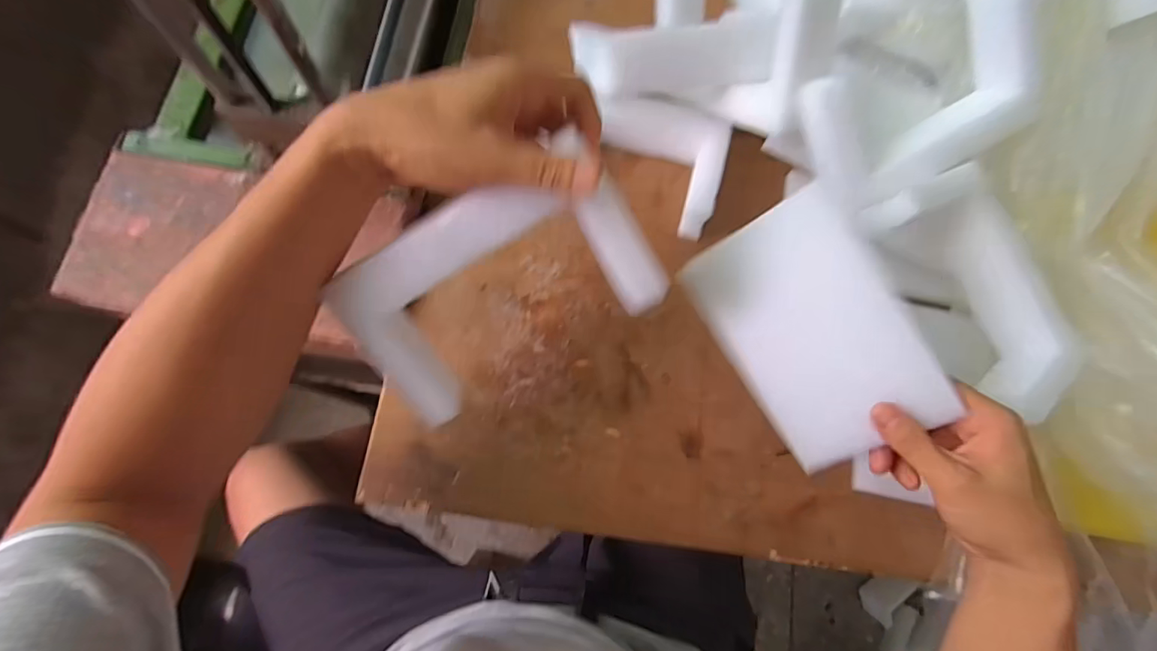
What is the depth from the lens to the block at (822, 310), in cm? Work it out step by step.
Opposite edges: (744, 226), (878, 446)
Physical span across the line of sight ~ 17.7 cm
Span in the image = sqrt((878 - 744)**2 + (446 - 226)**2) = 258 px
Focal length ~ 510 px
Depth = focal length * physical span / span in the image = 510 * 17.7 / 258 = 35.0 cm
